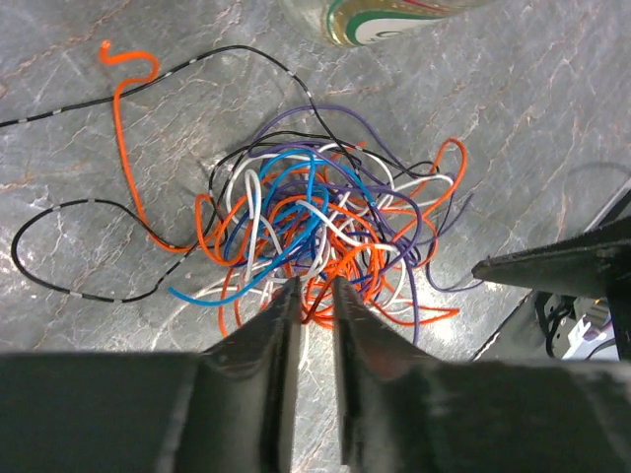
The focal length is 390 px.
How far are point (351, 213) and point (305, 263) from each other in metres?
0.04

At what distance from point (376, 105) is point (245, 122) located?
83mm

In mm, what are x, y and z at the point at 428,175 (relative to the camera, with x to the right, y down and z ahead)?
(72, -41, 260)

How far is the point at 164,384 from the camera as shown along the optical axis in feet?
0.11

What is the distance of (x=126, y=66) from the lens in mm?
160

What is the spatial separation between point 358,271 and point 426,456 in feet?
0.61

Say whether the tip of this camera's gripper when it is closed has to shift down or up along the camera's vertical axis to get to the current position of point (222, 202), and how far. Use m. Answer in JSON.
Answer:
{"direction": "up", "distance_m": 0.037}

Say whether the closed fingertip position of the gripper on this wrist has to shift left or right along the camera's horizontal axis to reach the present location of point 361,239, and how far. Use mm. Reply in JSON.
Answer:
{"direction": "right", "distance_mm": 23}

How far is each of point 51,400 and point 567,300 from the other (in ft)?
1.45

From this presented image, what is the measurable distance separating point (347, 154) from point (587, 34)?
27.0 cm

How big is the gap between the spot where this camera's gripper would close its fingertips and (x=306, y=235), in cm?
3.2

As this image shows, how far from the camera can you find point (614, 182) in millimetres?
407

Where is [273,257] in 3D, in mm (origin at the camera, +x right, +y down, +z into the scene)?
(-24, 10, 191)

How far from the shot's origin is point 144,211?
0.574 feet

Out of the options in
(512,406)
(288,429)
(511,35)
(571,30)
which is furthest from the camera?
(571,30)

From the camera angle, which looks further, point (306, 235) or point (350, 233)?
point (350, 233)

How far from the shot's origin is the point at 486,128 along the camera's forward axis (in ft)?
0.93

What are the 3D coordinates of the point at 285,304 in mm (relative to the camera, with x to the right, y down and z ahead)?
(-11, 20, 116)

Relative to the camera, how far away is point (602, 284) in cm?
19.7

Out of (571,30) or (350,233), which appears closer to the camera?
(350,233)

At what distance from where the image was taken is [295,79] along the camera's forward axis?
200 mm

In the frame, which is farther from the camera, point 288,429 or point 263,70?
point 263,70

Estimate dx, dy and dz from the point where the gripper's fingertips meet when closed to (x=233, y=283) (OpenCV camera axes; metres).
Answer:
(-0.044, 0.005, 0.054)

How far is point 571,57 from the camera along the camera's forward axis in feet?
1.06

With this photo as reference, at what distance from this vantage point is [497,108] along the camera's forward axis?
0.29 metres

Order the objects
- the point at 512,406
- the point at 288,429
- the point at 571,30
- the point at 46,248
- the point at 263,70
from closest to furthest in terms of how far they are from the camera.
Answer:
the point at 512,406 < the point at 288,429 < the point at 46,248 < the point at 263,70 < the point at 571,30

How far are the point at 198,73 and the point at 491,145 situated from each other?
218 mm
